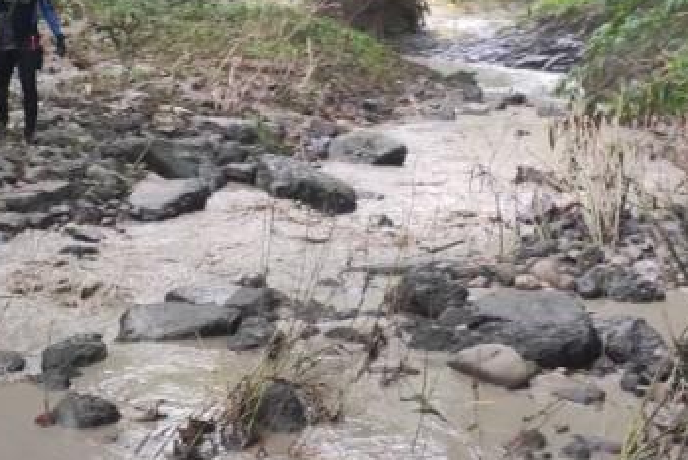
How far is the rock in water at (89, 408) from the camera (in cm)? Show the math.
Edges: (49, 411), (121, 411)
Real size ≈ 26.7 cm
Size in pixels = 121 − 49 = 72 px
Focal length ≈ 1180 px
Depth = focal length × real size / size in pixels = 1180 × 26.7 / 72 = 437.6 cm
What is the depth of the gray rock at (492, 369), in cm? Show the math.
Edges: (456, 353), (534, 378)
Real size ≈ 34.0 cm
Size in pixels = √((534 − 456)² + (378 − 353)²) = 82 px
Depth = focal length × real size / size in pixels = 1180 × 34.0 / 82 = 489.3 cm
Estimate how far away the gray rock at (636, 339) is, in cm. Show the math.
Edges: (602, 342), (666, 342)
Real size ≈ 27.6 cm
Size in pixels = 666 − 602 = 64 px
Depth = focal length × real size / size in pixels = 1180 × 27.6 / 64 = 508.9 cm
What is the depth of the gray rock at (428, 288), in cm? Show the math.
Edges: (389, 296), (468, 295)
Real size ≈ 38.6 cm
Size in pixels = √((468 − 389)² + (296 − 295)²) = 79 px
Depth = focal length × real size / size in pixels = 1180 × 38.6 / 79 = 576.6 cm
